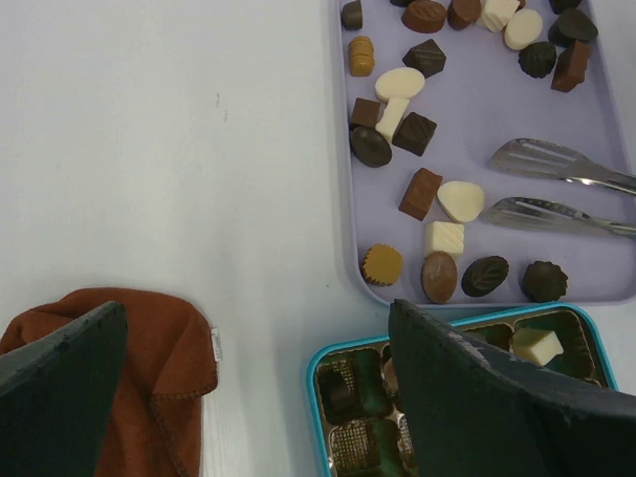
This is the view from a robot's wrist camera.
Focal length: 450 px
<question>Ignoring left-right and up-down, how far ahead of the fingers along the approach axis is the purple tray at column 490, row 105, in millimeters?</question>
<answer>250 mm.</answer>
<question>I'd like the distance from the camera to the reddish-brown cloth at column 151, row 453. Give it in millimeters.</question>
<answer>Approximately 290 mm.</answer>
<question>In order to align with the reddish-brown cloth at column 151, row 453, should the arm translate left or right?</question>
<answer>It's left for the reddish-brown cloth at column 151, row 453.</answer>
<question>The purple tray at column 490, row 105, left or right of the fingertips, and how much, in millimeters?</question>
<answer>It comes to 194 mm right.</answer>
